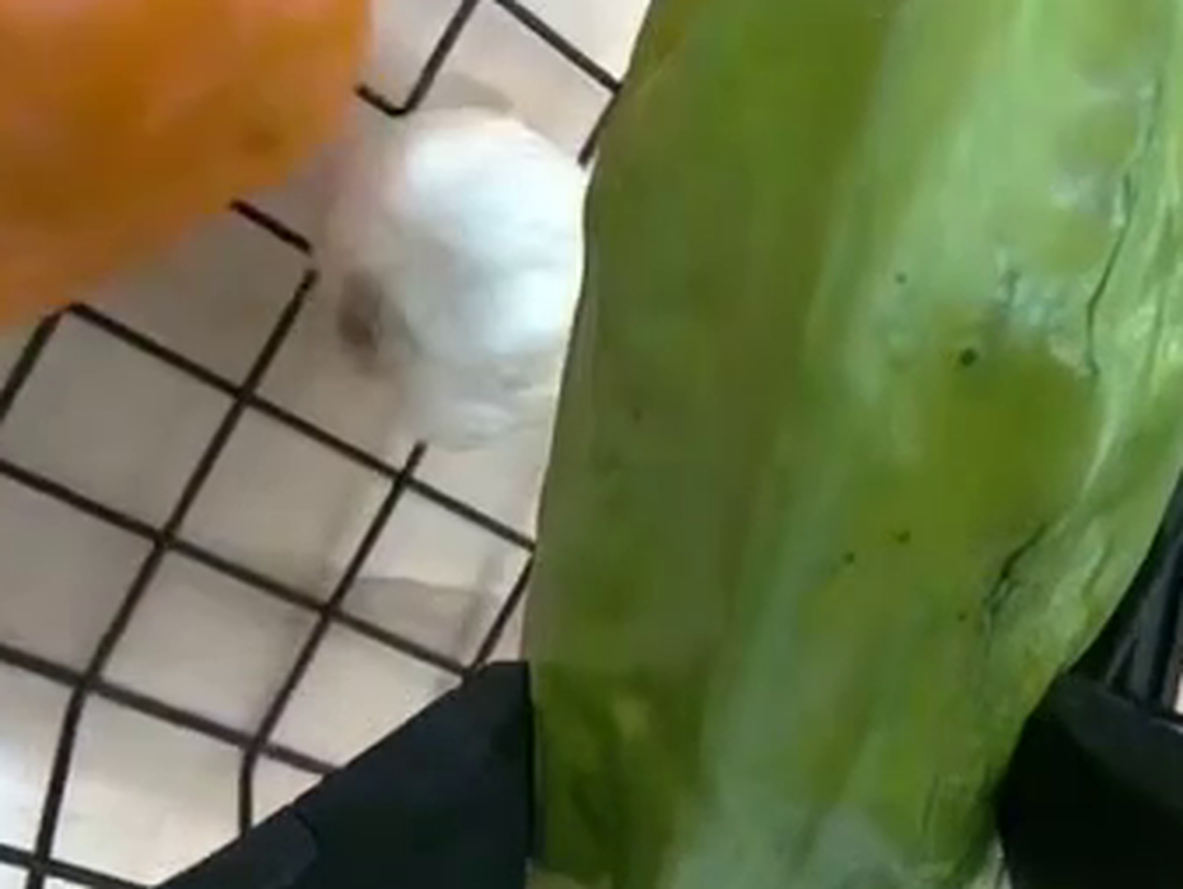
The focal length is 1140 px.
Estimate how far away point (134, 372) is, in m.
0.174
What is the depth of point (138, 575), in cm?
17.7
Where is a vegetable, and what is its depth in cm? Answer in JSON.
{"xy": [932, 180], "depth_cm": 7.0}
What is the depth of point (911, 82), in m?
0.069
